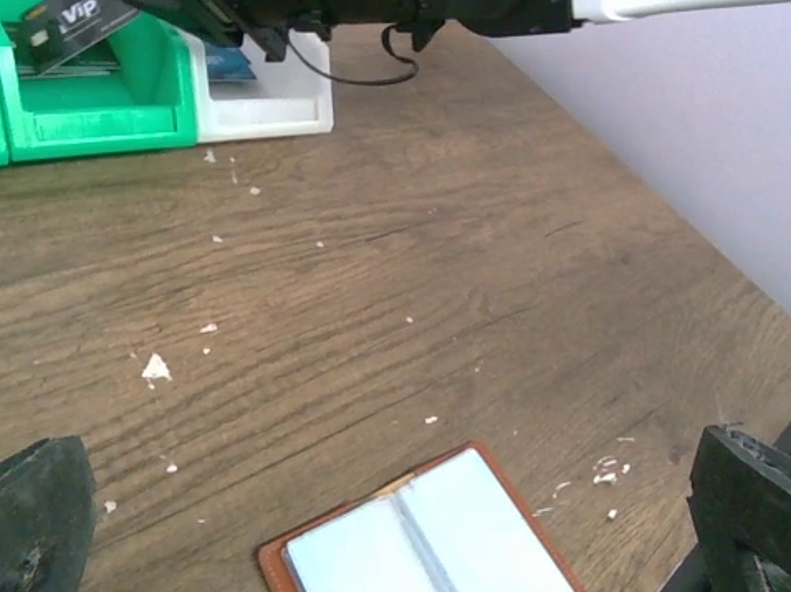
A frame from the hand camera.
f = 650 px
Q: Is the claim 'the dark card @ <81, 12> is not on the right side of the photo' correct?
A: yes
Q: Is the dark card @ <81, 12> more or less of a hazard to an arm working on the right side of the view than to one on the left?
A: less
